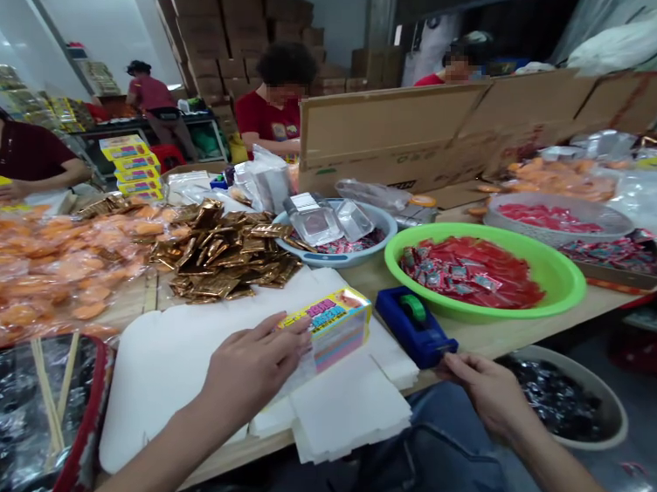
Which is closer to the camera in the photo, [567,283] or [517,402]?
[517,402]

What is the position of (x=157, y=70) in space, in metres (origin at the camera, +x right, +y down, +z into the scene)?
(-2.219, -3.038, 3.209)

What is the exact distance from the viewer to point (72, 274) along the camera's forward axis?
0.532 meters

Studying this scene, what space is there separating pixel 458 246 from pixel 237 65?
12.823ft

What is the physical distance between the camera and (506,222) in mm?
625

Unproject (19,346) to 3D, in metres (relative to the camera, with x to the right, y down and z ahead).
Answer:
(-0.476, 0.208, 0.382)

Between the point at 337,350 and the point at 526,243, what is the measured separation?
47.2cm

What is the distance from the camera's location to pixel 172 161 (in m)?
3.010

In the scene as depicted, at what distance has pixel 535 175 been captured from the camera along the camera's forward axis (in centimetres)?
93.6

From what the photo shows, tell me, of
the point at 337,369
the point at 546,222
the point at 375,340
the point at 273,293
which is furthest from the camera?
the point at 546,222

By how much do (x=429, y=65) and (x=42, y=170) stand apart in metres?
8.854

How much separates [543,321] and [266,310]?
485 mm

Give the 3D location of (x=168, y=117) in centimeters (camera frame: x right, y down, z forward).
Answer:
(-163.3, -174.9, 256.3)

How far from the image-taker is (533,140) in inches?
38.38

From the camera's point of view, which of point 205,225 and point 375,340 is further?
point 205,225

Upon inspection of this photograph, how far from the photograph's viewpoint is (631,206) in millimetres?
765

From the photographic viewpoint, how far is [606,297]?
568 millimetres

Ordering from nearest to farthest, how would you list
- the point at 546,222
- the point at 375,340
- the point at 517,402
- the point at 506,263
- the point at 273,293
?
the point at 517,402
the point at 375,340
the point at 273,293
the point at 506,263
the point at 546,222

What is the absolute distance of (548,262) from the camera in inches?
21.39

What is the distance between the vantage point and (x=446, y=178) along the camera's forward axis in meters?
0.931

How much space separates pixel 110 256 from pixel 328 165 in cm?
61.6

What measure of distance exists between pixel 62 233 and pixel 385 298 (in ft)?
2.772

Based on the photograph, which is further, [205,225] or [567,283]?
[205,225]
